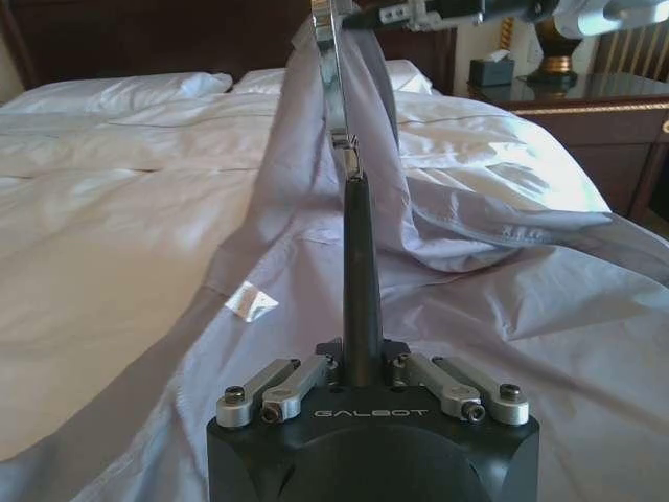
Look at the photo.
Order pixel (187,449) and pixel (591,213) by distance to the camera: which is closest?
=> pixel (187,449)
How much is the distance from pixel (187,449) to pixel (82,384)? I need it in inches.
=> 6.9
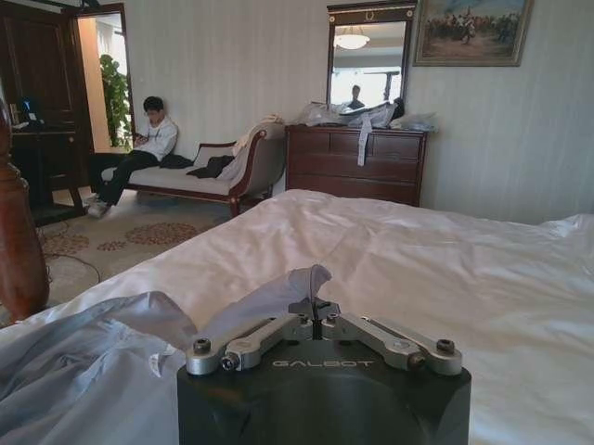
Order pixel (46,181) and pixel (369,235) by distance to the camera: which is closest?
=> pixel (369,235)
How much is the distance from pixel (369,235) to pixel (444,233)? I need it in inches.
=> 11.1
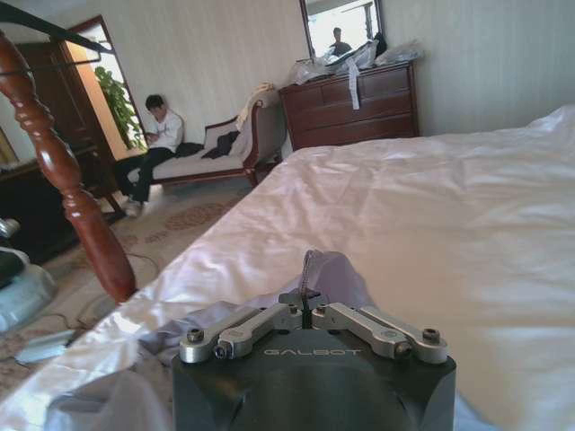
Order pixel (38,348) and pixel (544,190) by distance to the camera: which is closest?
=> pixel (544,190)
How much is the distance from pixel (62,46) to pixel (548,321)? I need it in inches.
=> 223.9
